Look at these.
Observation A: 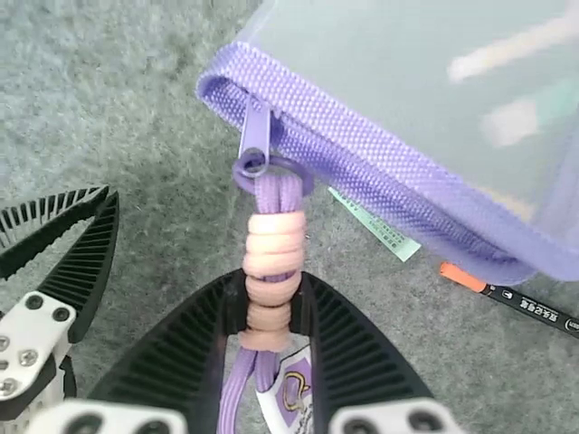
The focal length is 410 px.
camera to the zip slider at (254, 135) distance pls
It's about 0.122m away.
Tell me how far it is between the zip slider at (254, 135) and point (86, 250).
Somewhere around 0.106m.
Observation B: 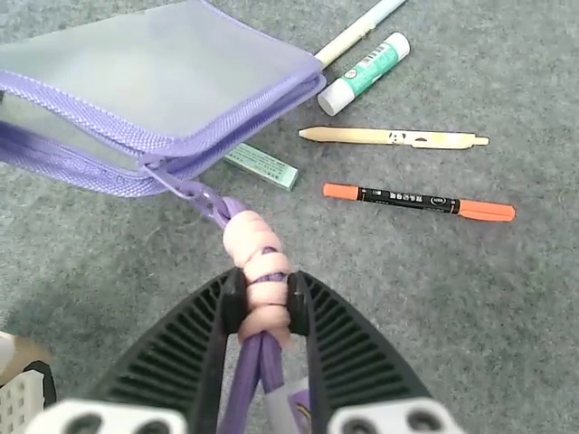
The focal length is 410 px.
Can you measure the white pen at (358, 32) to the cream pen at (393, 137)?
Best guess: 0.100m.
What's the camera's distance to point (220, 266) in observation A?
Close to 0.245m.
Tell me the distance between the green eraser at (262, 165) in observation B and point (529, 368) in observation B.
Around 0.239m, point to point.
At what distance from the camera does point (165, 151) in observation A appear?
I'd say 0.234m.
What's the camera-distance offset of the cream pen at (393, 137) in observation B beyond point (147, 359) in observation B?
Just about 0.234m.
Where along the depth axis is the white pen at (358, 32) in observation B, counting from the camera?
Around 0.347m.
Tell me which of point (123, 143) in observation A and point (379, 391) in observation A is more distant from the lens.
The more distant is point (123, 143) in observation A.
